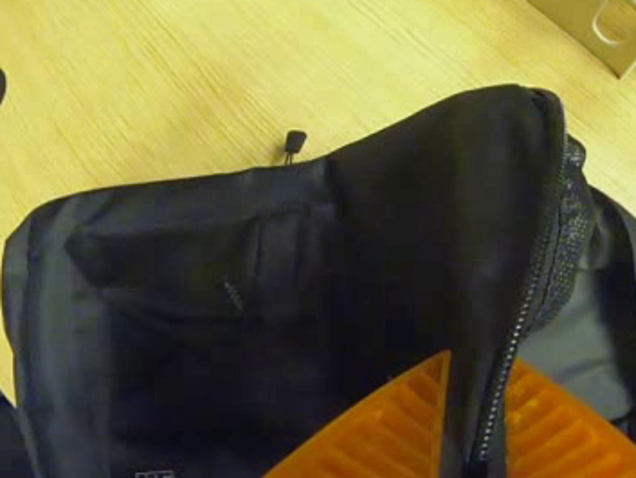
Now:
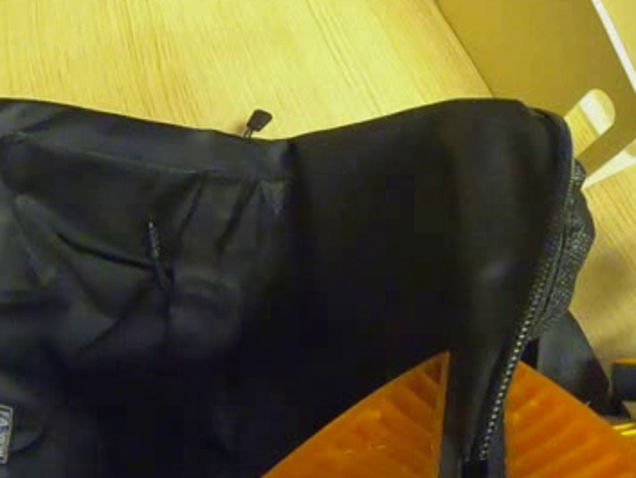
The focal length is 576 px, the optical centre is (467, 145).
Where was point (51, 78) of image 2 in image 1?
[117, 143]
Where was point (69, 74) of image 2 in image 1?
[134, 127]
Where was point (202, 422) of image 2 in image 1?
hidden
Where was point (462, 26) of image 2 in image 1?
out of view
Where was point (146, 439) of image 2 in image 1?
hidden
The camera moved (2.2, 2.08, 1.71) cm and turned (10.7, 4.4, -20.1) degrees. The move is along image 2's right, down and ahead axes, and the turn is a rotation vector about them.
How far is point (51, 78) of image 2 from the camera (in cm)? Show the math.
Same point in image 1: (117, 143)
Lens distortion: too large to triangulate
Depth by eye ≈ 33.4 cm
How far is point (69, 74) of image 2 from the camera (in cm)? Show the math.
Same point in image 1: (134, 127)
Lens distortion: too large to triangulate
Depth by eye ≈ 34.0 cm
